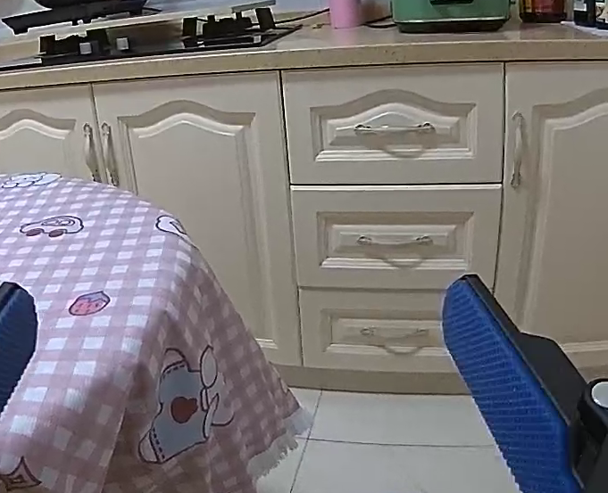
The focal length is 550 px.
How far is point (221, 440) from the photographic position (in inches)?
16.47

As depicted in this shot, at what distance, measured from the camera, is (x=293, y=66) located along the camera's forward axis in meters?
0.935

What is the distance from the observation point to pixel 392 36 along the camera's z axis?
98.6 cm

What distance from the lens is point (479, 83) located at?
88.8cm

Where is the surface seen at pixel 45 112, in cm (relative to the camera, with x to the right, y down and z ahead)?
(-56.3, -27.8, 108.0)

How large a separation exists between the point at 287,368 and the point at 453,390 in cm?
38.4

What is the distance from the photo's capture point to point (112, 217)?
0.488m

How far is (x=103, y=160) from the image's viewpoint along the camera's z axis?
3.616 ft

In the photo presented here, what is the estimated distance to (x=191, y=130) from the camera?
1.031 meters

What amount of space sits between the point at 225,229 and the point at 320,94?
13.59 inches

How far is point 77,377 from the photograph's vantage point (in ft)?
0.936

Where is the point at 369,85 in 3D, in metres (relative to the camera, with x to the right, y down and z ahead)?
(0.117, -0.277, 0.927)

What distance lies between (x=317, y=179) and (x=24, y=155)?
26.79 inches

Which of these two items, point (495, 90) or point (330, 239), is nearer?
point (495, 90)

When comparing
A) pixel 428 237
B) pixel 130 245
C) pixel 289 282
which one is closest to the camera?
pixel 130 245

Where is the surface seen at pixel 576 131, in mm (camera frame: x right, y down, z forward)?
(494, -182, 891)

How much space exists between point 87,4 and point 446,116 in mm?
886

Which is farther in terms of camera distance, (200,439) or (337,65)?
(337,65)

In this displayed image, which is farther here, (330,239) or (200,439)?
(330,239)

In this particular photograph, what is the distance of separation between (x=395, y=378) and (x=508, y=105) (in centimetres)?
64.5

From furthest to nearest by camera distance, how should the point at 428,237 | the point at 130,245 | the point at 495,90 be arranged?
the point at 428,237
the point at 495,90
the point at 130,245

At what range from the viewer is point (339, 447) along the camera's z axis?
112.4 cm

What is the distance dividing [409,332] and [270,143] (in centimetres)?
49.2
